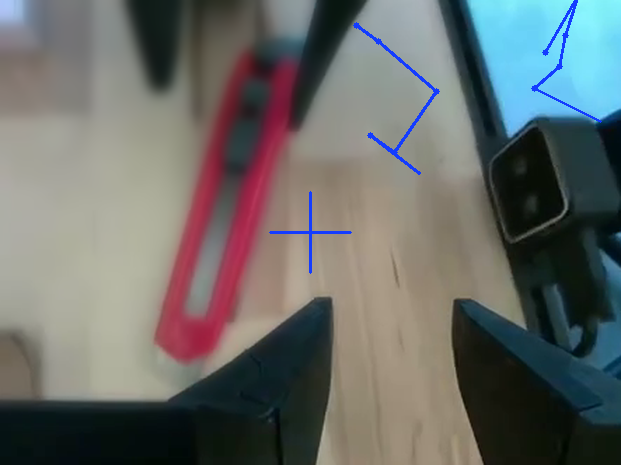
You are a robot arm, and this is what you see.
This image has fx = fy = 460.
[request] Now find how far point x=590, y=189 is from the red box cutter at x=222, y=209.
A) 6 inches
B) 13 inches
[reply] A
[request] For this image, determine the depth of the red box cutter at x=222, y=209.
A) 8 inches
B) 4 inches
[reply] A
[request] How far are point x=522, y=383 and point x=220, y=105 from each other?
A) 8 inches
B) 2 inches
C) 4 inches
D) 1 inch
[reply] A
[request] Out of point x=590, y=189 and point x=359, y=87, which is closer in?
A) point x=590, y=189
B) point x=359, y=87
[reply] A
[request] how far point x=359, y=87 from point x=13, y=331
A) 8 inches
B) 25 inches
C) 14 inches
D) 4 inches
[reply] A
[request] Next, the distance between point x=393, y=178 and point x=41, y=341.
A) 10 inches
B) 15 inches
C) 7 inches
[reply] C
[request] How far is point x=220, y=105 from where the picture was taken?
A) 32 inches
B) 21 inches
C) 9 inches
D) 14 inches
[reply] C
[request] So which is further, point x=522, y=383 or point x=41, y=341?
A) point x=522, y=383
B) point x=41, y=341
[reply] B
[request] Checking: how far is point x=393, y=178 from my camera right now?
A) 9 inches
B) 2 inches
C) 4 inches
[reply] A
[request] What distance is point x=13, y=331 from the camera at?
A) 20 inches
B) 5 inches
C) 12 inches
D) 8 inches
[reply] D
